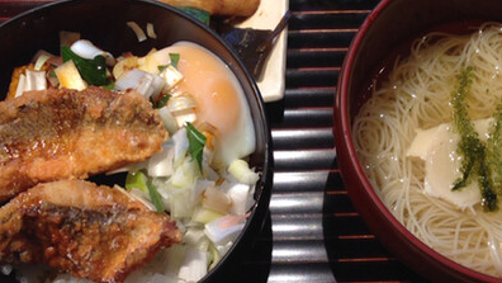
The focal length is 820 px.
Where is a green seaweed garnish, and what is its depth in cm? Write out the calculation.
Location: (481, 150)
Endpoints: (470, 66), (492, 210)
Size in pixels = sqrt((492 - 470)^2 + (210 - 66)^2) = 146 px
Actual size: about 5.9 cm
Distance from the camera = focal length * actual size / size in pixels = 820 * 5.9 / 146 = 33.1 cm
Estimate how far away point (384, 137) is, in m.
0.342
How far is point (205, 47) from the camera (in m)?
0.355
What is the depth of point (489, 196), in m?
0.329
